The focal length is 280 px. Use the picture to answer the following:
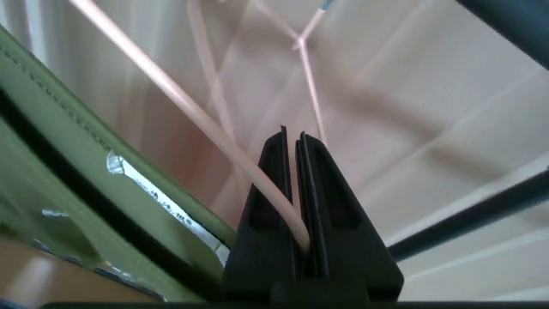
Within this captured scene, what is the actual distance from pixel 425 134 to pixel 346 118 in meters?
0.134

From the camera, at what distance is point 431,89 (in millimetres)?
383

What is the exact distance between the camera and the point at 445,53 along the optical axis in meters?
0.342

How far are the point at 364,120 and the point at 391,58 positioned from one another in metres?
0.110

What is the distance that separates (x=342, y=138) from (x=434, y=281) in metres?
0.564

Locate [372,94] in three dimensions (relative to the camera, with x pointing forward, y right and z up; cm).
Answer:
(40.6, 14.6, 8.8)

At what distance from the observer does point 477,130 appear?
0.428 m

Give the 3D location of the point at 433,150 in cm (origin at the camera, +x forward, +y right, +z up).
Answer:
(47.8, 27.8, 0.8)

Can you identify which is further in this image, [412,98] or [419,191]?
[419,191]

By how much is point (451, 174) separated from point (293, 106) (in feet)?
1.050

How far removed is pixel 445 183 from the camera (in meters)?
0.526

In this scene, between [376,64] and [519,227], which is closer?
[376,64]

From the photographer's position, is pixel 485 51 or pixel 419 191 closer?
pixel 485 51

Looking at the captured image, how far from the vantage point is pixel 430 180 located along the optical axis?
1.751 feet

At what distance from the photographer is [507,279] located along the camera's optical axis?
654 mm

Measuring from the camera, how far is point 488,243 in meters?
0.598

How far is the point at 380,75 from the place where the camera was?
38.0cm

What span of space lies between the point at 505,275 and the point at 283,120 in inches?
25.57

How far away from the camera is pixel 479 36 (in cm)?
31.8

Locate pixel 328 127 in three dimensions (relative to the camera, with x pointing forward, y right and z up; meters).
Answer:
(0.473, 0.094, 0.047)

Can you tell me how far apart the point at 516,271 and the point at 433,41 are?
0.615 m
